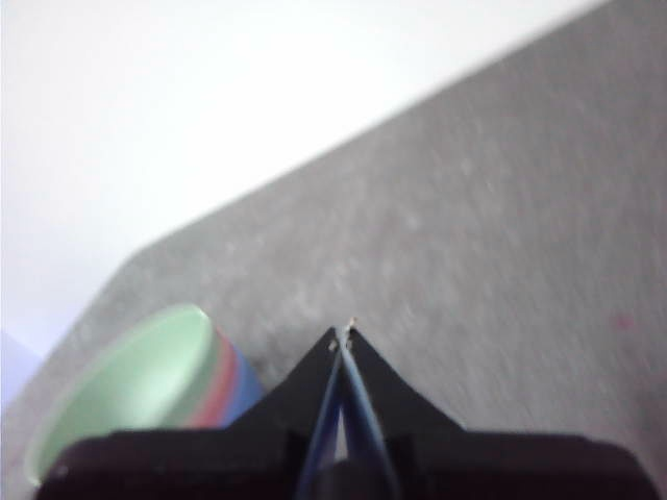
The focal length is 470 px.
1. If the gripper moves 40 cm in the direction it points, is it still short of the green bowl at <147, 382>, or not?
No
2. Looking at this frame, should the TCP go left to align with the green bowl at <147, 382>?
Yes
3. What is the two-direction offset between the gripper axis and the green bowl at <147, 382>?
Left by 17.3 cm and down by 19.2 cm
